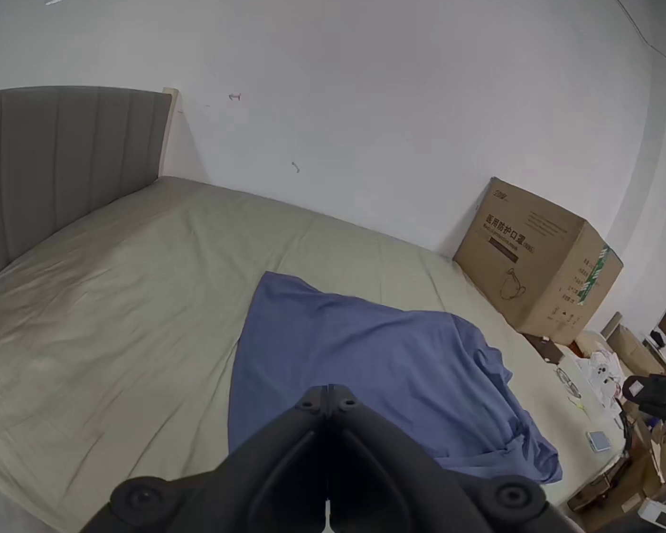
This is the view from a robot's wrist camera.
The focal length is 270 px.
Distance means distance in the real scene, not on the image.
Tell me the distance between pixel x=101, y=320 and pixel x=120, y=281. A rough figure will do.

11 centimeters.

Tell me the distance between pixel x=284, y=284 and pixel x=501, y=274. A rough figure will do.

95 centimeters.

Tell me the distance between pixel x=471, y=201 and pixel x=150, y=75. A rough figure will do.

162 centimeters.

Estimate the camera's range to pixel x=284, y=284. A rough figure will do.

58 centimeters.

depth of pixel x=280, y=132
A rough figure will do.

102 centimeters.

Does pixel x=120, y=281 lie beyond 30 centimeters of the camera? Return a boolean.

True

